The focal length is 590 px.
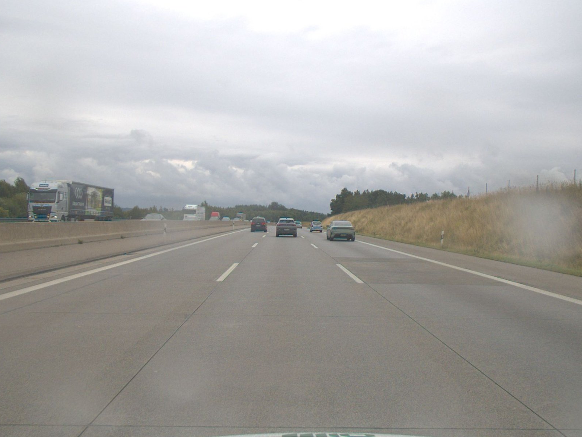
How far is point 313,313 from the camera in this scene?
9575mm

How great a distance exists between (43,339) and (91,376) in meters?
1.98

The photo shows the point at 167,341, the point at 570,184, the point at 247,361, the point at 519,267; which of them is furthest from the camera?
the point at 570,184

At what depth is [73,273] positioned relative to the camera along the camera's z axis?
51.4ft

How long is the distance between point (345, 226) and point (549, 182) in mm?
13867

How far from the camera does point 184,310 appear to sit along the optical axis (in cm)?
961

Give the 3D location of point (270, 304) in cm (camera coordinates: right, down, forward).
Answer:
(-36, 145, 1047)

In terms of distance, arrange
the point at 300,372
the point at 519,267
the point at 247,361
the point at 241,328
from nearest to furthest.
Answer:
1. the point at 300,372
2. the point at 247,361
3. the point at 241,328
4. the point at 519,267

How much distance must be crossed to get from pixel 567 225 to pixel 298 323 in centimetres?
2388

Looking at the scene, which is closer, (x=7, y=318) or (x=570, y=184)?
(x=7, y=318)

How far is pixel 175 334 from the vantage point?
25.5 feet

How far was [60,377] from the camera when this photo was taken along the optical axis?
5.65 metres

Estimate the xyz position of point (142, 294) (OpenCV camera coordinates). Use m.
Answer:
(-2.92, 1.42, 11.56)

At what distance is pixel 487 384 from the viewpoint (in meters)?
5.48

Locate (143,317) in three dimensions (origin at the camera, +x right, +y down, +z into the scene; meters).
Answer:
(-2.26, 1.44, 9.05)

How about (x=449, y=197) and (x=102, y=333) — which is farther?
(x=449, y=197)

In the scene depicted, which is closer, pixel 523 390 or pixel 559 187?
pixel 523 390

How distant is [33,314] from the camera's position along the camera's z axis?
30.1ft

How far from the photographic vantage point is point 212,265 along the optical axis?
18.9 m

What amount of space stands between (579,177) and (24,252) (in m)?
29.7

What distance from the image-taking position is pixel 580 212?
28.7 m

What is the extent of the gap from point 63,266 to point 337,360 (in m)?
13.4

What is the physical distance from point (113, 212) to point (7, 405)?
206ft
